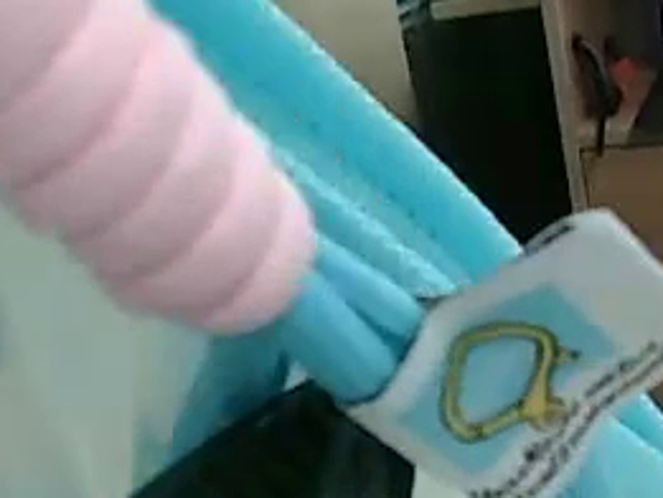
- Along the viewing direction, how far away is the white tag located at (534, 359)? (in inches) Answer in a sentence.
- From the viewpoint of this photo, the white tag located at (534, 359) is 4.4 in away.
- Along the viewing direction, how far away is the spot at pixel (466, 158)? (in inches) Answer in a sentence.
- From the viewpoint of this photo, the spot at pixel (466, 158) is 60.5 in away.
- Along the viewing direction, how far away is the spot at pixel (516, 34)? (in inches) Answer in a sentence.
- From the viewpoint of this photo, the spot at pixel (516, 34) is 59.9 in away.
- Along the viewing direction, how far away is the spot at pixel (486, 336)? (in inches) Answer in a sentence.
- From the viewpoint of this photo, the spot at pixel (486, 336) is 4.3 in away.
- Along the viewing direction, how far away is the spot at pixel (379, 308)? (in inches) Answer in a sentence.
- From the viewpoint of this photo, the spot at pixel (379, 308) is 4.3 in away.
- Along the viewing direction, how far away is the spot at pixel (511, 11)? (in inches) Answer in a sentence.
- From the viewpoint of this photo, the spot at pixel (511, 11) is 58.8 in away.
